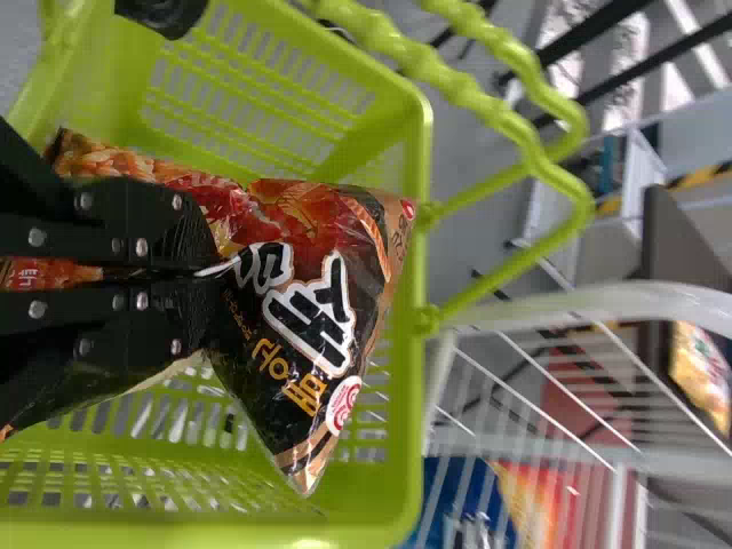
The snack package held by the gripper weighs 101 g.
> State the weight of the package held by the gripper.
101 g
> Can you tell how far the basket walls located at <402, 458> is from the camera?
268 millimeters
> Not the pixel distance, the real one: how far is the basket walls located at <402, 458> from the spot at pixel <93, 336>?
201 millimeters
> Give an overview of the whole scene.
A bright green perforated basket fills much of the left side, with a black gripper holding a glossy food package in it. A white wire rack with colorful packages stands at the right. The background is a grey indoor area with a strip of yellow and black striped marking.
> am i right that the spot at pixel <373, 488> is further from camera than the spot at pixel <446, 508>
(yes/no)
no
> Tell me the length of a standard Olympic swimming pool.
A standard Olympic swimming pool is 50 metres long.
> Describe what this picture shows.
A black gripper holds a shiny food package with Korean lettering over a lime green plastic basket, with a white wire rack beside it.
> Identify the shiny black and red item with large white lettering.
It is a packaged food bag, printed with Korean text and a picture of food.
